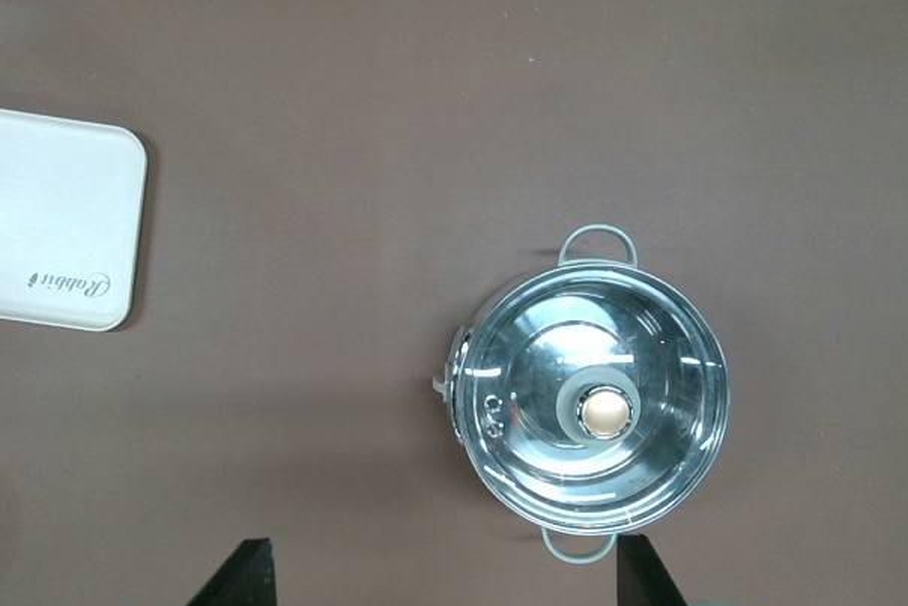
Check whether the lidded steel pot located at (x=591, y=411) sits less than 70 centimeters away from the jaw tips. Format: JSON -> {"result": true}
